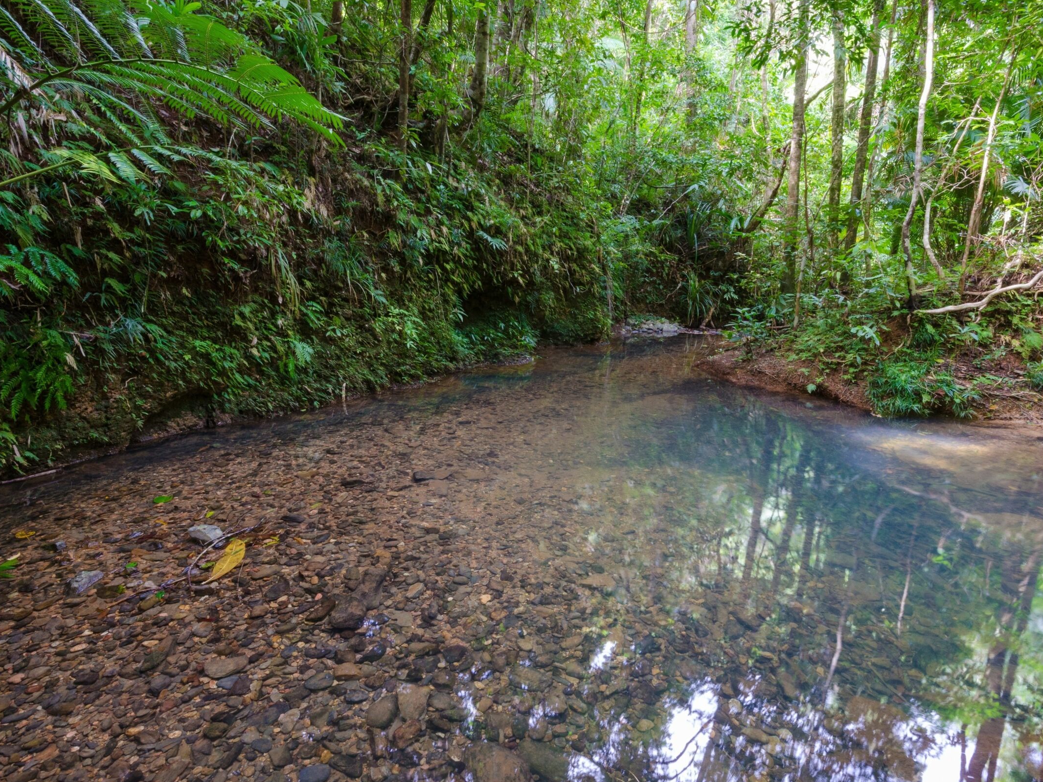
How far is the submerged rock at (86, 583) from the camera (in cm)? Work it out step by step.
Endpoints: (67, 595), (99, 570)
Real span: about 17.7 cm
Span in pixels = sqrt((99 - 67)^2 + (595 - 570)^2) = 41 px
Focal length: about 510 px
Distance = focal length * real span / span in pixels = 510 * 17.7 / 41 = 220.2 cm
